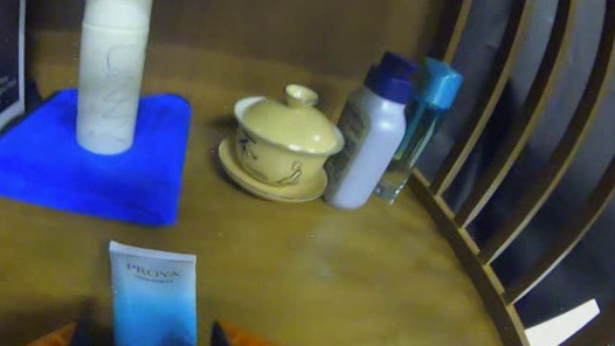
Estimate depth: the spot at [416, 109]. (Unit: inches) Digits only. 12.2
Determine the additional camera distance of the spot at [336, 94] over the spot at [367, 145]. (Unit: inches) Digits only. 4.4
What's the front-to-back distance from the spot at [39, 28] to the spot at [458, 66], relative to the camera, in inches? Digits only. 4.3
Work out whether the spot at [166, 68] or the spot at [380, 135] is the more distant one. spot at [166, 68]
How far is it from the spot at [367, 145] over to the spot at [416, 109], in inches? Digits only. 2.9
